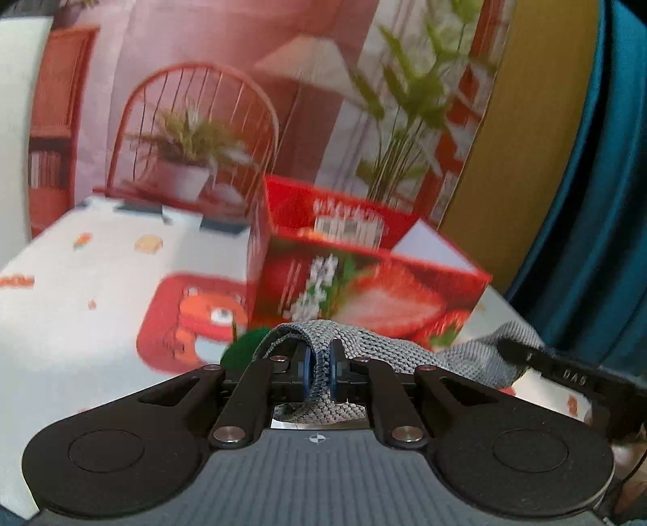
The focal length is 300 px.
distant one of pixel (400, 249), pixel (220, 161) ... pixel (220, 161)
3D dist pixel (472, 98) to pixel (532, 276) (cm) ... 52.0
distance camera to pixel (532, 276) (cm) ... 69.9
pixel (306, 90) depth value (cm) ... 59.6
3D dist pixel (400, 249) to pixel (306, 90) (cm) ... 41.5
